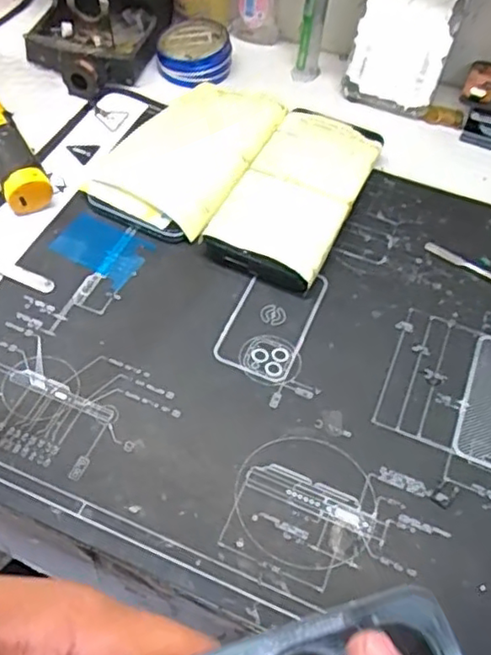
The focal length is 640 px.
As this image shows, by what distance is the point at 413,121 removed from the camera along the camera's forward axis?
0.529 meters

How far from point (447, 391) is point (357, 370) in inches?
2.09

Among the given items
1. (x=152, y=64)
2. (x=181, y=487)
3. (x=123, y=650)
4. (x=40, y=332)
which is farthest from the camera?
(x=152, y=64)

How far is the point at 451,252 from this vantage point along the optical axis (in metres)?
0.442

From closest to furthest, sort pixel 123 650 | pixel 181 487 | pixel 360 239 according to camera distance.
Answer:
1. pixel 123 650
2. pixel 181 487
3. pixel 360 239

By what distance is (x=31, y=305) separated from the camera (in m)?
0.388

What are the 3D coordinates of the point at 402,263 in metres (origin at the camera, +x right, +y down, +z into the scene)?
(0.105, -0.043, 0.434)

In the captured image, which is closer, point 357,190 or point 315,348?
point 315,348

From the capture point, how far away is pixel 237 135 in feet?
1.555

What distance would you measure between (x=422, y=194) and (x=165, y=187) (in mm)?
191

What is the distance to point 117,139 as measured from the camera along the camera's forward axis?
0.493m

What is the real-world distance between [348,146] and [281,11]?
18.1 cm

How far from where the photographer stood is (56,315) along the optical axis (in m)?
0.387

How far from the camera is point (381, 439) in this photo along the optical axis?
13.99 inches

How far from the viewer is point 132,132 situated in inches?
19.05

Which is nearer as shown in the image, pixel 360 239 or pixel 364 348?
pixel 364 348

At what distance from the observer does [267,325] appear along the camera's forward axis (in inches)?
15.53

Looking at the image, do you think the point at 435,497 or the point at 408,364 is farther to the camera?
the point at 408,364

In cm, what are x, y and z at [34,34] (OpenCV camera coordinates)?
(-17.4, -24.2, 52.7)

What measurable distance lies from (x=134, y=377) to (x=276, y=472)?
0.098 metres

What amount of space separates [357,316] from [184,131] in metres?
0.196

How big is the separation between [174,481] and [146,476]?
0.015 m

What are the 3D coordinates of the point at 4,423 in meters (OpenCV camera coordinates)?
(-0.130, 0.052, 0.341)
